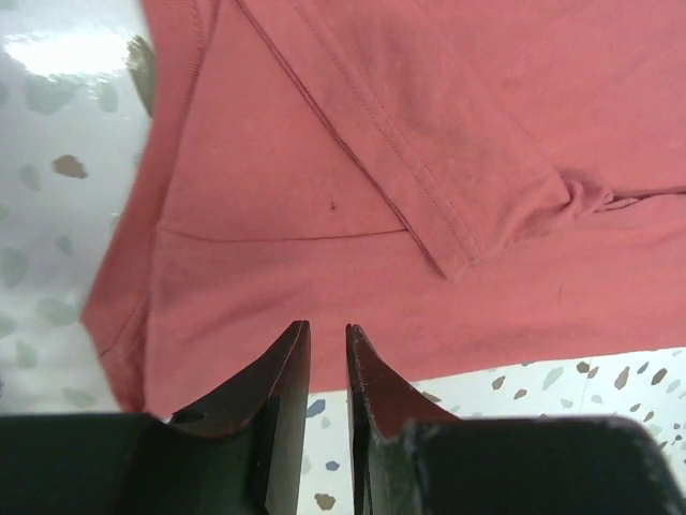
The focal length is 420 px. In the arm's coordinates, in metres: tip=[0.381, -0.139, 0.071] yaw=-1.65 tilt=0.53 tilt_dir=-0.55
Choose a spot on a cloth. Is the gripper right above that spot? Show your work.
Cloth: at (451, 177)
Where the gripper would land: (299, 267)
Offset right in the image ≈ 0.076 m
Offset up in the image ≈ 0.040 m
Image right, in the arm's axes = (cos(yaw), sin(yaw)) = (cos(-1.65), sin(-1.65)) = (-0.079, -0.997)
Image up, in the arm's axes = (-sin(yaw), cos(yaw)) = (0.997, -0.079)
Move = offset right * image right + offset up * image up = 0.076 * (-0.079, -0.997) + 0.040 * (0.997, -0.079) = (0.034, -0.079) m
New position = tip + move = (0.381, -0.139) + (0.034, -0.079) = (0.415, -0.218) m
Length of the move = sqrt(0.034^2 + (-0.079)^2) = 0.086 m
Lined up (within 0.02 m)? 0.086 >= 0.02, so no
